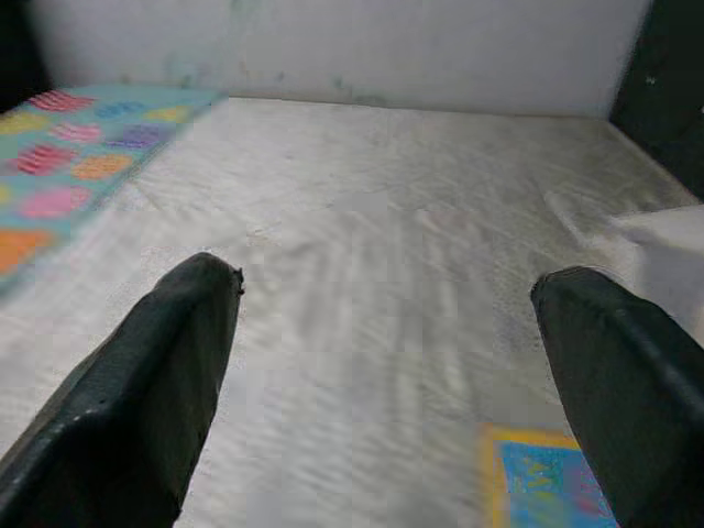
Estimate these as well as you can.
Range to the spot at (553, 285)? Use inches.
3.7
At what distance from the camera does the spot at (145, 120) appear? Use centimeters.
124.7
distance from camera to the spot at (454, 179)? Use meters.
1.014
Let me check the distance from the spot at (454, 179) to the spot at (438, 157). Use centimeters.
11.9
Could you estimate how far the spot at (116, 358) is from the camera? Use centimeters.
6.2
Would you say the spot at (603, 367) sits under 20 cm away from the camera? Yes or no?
Yes
